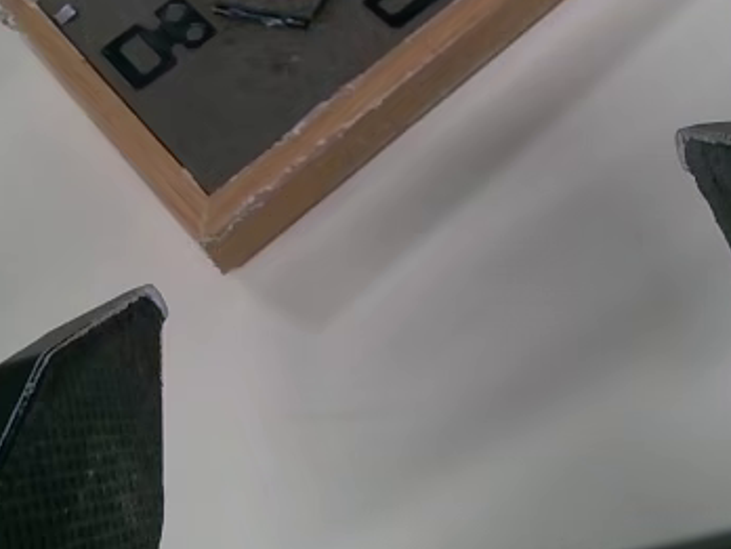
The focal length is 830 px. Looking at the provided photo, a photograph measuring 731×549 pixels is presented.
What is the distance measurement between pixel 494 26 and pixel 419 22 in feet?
0.064

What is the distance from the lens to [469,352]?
192mm

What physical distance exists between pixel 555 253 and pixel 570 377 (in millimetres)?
29

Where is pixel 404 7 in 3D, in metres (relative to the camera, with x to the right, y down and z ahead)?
(0.010, -0.069, 0.208)

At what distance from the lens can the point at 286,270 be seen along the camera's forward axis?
0.204 meters

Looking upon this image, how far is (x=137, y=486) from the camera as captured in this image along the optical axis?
0.289 feet

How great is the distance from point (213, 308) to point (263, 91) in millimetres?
55

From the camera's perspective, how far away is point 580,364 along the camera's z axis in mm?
185

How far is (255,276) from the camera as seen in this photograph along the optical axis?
0.203m

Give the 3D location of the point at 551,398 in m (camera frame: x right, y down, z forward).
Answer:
(0.040, 0.027, 0.184)

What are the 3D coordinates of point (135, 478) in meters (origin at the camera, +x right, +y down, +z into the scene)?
(-0.024, 0.021, 0.089)

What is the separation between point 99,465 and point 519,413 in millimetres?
119

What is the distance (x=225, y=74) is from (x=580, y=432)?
120mm

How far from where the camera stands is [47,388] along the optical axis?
3.03 inches

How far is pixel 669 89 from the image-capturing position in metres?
0.205

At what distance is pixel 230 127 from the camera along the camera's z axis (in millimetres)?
202

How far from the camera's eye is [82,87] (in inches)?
8.51
